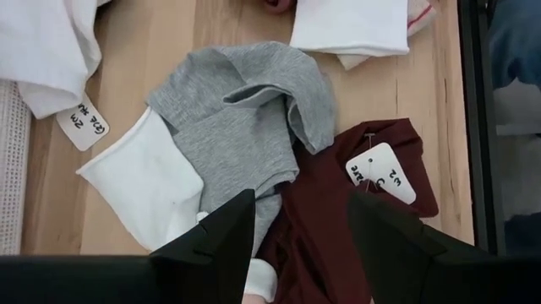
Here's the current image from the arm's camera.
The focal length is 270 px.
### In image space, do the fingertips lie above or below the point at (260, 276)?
The fingertips appear above the point at (260, 276) in the image.

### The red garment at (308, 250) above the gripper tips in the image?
No.

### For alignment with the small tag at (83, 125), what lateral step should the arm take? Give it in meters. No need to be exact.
0.18 meters to the left or so.

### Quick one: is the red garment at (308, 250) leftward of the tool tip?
No

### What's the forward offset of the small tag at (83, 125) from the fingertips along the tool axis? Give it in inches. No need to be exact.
Around 6 inches forward.

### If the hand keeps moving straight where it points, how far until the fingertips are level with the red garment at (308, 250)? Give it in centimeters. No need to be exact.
Around 5 centimeters to go.

